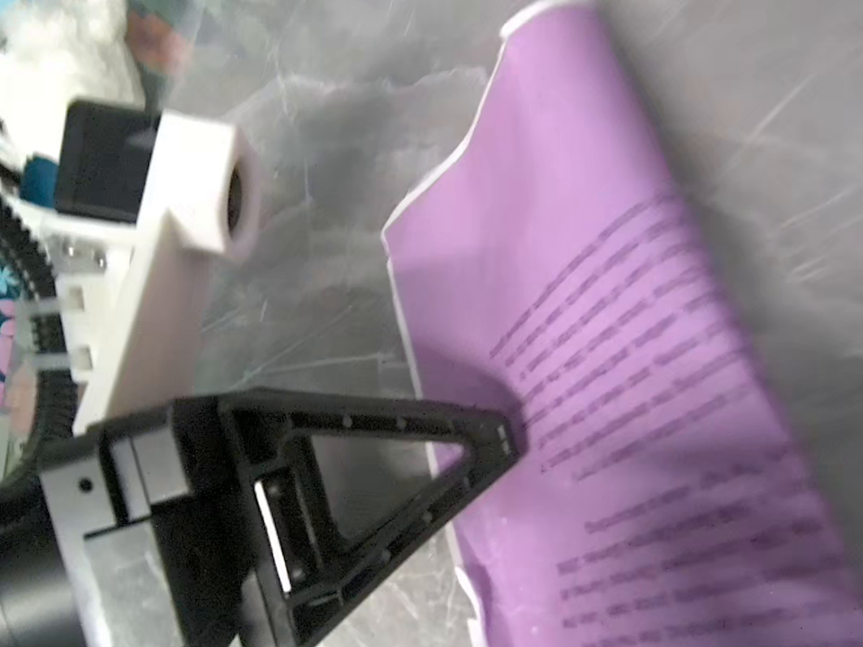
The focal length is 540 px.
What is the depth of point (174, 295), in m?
0.148
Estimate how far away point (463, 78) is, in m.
0.206
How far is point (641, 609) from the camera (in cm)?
12.9
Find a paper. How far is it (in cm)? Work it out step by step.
Location: (661, 441)
Edge pixels: (469, 577), (790, 432)
Apparent span = √((790 - 469)² + (577 - 432)²) = 352 px
Real span ≈ 9.0 cm
Depth = focal length × real span / apparent span = 540 × 9.0 / 352 = 13.8 cm
